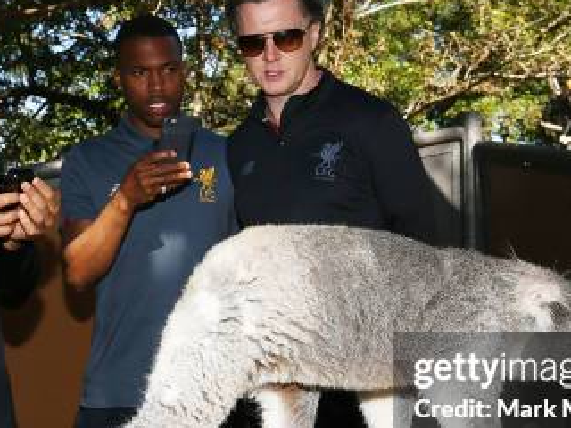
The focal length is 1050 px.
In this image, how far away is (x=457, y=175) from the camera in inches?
204

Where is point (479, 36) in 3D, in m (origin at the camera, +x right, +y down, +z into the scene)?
(2.45, -2.24, 13.39)

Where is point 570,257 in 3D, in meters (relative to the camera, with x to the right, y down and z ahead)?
(1.56, 0.24, 5.72)

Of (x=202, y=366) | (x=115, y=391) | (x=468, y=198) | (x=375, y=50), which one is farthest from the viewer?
(x=375, y=50)

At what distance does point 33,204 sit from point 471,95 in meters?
12.3

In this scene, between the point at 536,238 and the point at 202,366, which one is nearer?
the point at 202,366

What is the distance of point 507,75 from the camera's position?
13390 millimetres

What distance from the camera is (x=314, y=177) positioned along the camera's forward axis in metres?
2.44

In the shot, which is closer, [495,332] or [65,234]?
[495,332]

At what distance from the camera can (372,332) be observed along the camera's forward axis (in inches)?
92.6

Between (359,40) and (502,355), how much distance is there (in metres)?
11.2

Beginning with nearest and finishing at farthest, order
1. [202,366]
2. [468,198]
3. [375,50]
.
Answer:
[202,366]
[468,198]
[375,50]

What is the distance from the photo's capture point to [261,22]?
2482 mm

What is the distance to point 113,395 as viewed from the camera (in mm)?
2667

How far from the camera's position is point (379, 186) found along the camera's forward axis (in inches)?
97.2

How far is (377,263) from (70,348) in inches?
106

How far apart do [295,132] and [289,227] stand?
30 cm

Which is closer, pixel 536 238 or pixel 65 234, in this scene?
pixel 65 234

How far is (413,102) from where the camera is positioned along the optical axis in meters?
12.9

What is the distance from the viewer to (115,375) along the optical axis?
2.68 m

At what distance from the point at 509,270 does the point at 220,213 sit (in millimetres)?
798

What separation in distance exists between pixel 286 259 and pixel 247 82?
31.3 feet

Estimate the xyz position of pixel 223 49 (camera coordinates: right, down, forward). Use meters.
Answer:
(-0.65, -1.73, 11.14)
